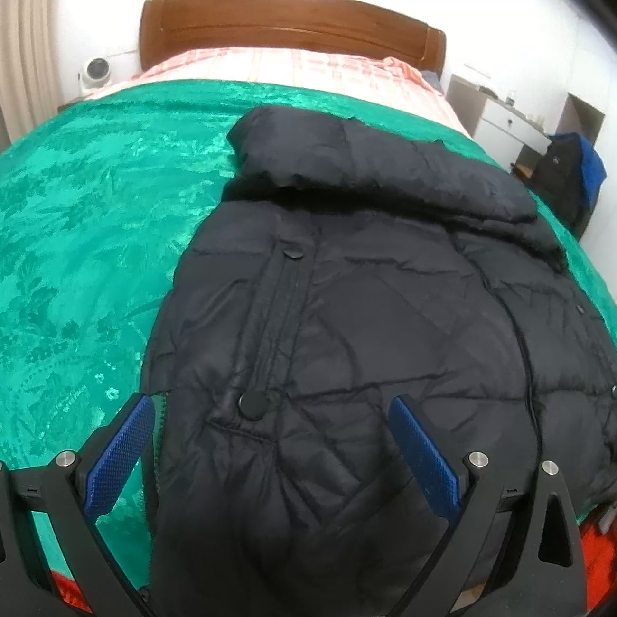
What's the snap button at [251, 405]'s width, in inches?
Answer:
0.6 inches
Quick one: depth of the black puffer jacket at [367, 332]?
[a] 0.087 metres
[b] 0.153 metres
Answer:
[b] 0.153 metres
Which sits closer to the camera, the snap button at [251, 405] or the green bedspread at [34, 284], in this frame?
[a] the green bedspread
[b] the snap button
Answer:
[b] the snap button
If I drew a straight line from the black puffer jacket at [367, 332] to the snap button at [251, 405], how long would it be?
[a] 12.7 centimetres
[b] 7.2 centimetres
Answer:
[b] 7.2 centimetres
